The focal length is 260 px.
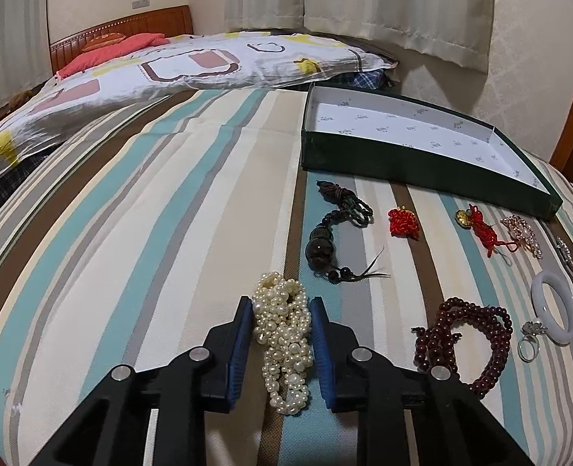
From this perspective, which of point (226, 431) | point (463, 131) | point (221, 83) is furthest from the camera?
point (221, 83)

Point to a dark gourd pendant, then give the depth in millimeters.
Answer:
(319,246), 143 millimeters

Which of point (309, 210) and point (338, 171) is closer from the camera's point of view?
point (309, 210)

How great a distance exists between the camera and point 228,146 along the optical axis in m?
0.25

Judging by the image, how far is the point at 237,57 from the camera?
614 mm

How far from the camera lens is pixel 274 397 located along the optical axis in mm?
94

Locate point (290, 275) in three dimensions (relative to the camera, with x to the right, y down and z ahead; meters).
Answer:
(0.002, 0.023, 0.144)

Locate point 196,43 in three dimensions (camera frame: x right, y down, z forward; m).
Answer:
(-0.388, -0.836, 0.876)

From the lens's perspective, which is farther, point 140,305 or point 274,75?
point 274,75

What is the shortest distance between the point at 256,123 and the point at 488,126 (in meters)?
0.39

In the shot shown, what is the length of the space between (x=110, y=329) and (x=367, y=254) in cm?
15.7

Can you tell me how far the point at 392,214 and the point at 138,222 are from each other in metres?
0.18

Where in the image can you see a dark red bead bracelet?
[464, 341]

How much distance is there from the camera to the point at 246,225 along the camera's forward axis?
170 millimetres

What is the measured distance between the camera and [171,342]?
11.1 cm

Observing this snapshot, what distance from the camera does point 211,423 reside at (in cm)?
8.6

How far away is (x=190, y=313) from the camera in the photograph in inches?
4.85

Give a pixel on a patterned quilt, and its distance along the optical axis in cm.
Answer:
(180, 65), 53.0 cm

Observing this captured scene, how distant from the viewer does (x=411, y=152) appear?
0.628 feet

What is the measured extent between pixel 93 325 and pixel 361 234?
17.5 cm
